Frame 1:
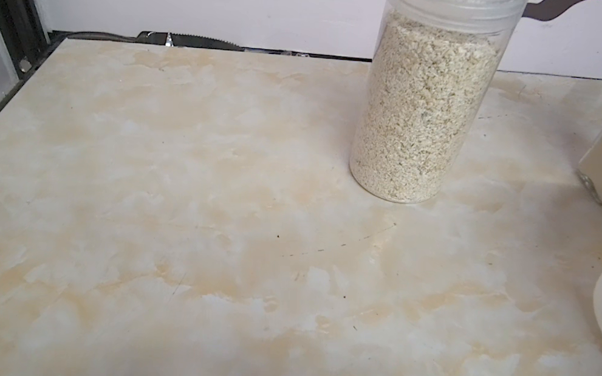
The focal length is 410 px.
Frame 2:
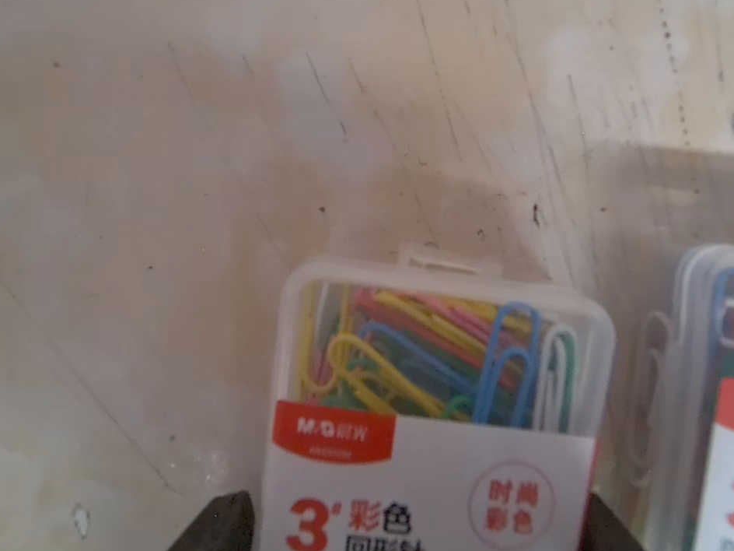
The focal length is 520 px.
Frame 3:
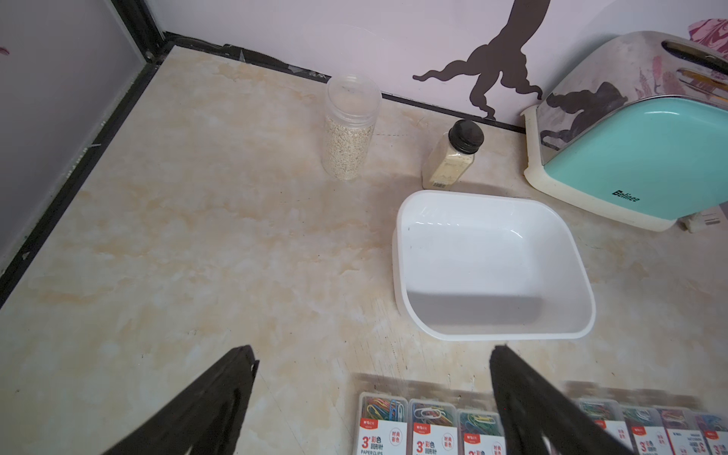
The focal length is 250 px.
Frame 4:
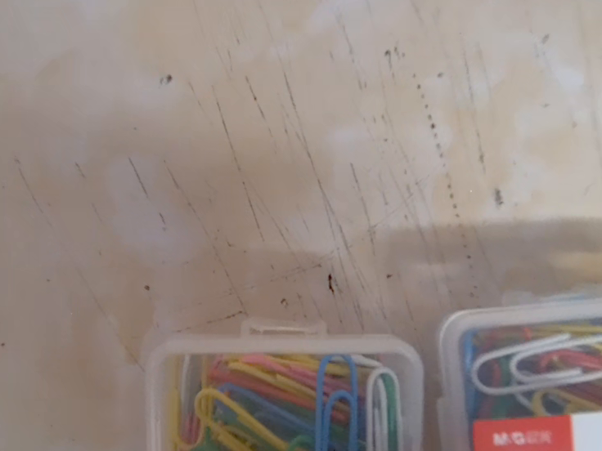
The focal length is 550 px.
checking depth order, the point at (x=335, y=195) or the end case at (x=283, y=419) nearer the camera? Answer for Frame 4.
end case at (x=283, y=419)
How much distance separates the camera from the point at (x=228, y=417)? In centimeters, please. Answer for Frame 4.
9.5
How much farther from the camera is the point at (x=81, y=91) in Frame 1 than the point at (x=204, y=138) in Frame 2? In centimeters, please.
23.0
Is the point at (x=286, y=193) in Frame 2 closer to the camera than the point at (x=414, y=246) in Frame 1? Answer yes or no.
yes
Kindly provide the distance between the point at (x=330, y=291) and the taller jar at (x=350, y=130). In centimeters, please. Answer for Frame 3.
17.9
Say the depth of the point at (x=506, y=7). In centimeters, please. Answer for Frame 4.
12.5
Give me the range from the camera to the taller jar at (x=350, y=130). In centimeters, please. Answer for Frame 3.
29.1
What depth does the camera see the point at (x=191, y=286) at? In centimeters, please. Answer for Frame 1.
20.4
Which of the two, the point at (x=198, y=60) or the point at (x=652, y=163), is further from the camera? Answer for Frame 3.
point at (x=198, y=60)
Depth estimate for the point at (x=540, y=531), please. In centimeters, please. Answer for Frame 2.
7.7
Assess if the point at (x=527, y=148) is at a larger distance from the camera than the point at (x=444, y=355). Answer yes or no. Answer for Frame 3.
yes
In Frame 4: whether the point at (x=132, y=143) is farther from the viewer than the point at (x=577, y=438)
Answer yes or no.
yes
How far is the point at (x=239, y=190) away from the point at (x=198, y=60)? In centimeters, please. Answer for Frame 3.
24.4
